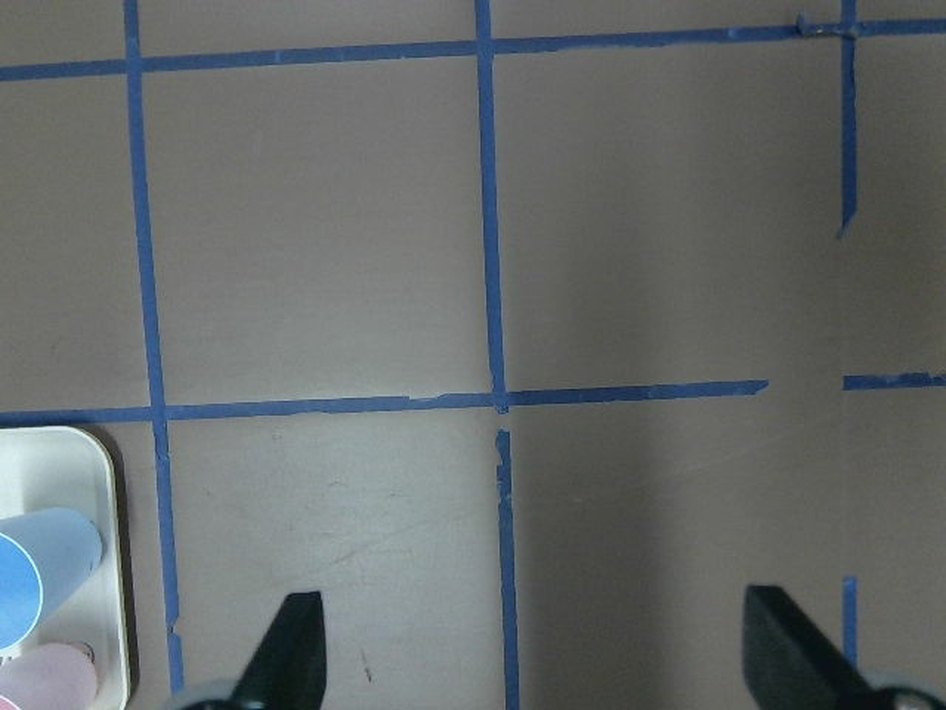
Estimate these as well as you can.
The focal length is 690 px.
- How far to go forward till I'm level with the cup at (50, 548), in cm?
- 25.5 centimeters
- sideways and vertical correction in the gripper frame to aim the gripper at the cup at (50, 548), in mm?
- left 280 millimeters, then down 91 millimeters
